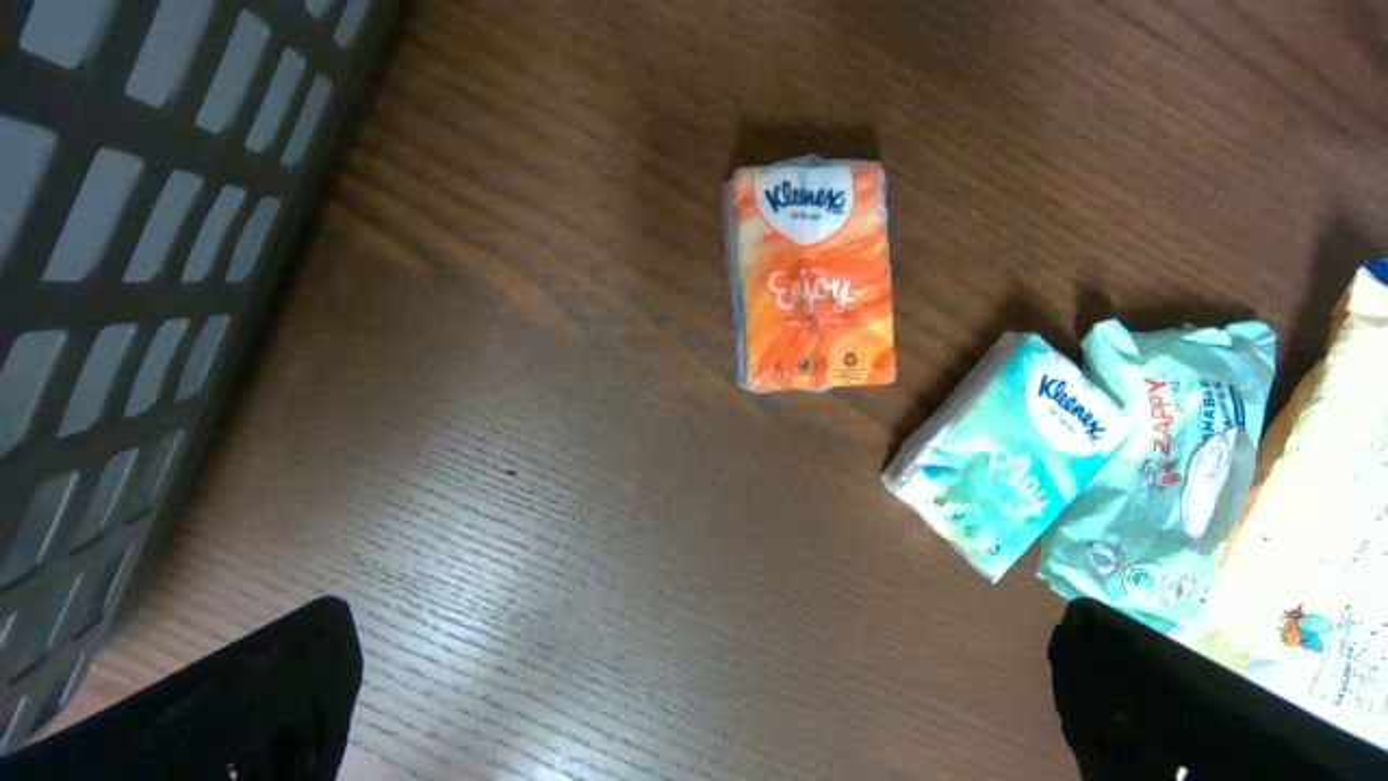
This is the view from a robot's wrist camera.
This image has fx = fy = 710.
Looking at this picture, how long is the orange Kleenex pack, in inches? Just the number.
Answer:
3.0
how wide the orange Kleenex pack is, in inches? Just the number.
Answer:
2.1
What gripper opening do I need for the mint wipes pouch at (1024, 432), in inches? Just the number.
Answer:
2.8
